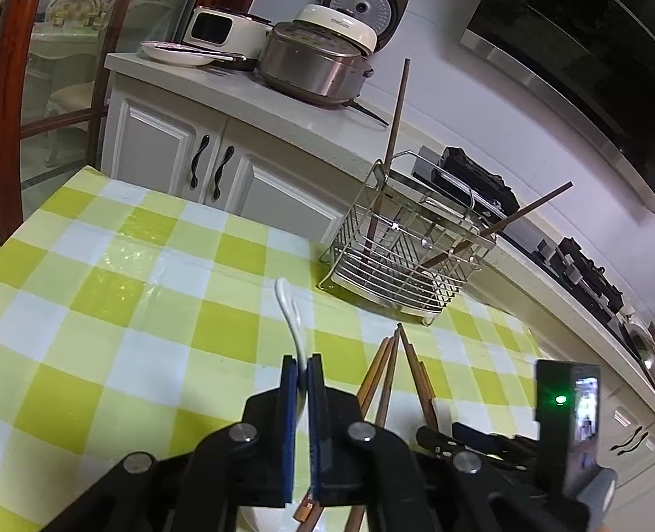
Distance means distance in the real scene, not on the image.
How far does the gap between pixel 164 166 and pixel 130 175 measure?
0.140 meters

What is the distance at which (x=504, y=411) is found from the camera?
0.369 m

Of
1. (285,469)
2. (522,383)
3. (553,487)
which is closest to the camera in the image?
(285,469)

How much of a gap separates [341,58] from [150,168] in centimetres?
53.3

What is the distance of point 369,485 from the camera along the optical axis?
60mm

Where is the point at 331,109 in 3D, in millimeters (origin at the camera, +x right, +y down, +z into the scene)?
(17, -423, 847)

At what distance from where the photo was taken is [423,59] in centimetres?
92.3

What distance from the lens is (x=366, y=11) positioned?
84.4 cm

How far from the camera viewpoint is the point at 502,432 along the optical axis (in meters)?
0.337

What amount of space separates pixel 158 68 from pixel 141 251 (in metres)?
0.529

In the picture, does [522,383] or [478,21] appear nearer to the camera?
[522,383]

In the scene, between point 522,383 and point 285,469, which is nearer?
point 285,469

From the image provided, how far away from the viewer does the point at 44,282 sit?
0.224m

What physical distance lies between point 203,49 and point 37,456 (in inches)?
37.80

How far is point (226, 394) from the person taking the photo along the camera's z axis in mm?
240

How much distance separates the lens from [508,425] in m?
0.352

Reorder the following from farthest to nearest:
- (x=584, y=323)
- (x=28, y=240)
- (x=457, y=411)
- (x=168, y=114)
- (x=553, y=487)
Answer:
(x=168, y=114) → (x=584, y=323) → (x=457, y=411) → (x=28, y=240) → (x=553, y=487)

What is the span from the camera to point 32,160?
666 millimetres

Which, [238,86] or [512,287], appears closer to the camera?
[512,287]

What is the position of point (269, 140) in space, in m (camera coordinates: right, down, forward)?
(-0.107, -0.241, 0.614)

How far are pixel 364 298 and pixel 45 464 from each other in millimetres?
374

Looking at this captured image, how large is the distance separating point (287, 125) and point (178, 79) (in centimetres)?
27.3

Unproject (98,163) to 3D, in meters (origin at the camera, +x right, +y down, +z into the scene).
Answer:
(-0.713, -0.337, 0.860)
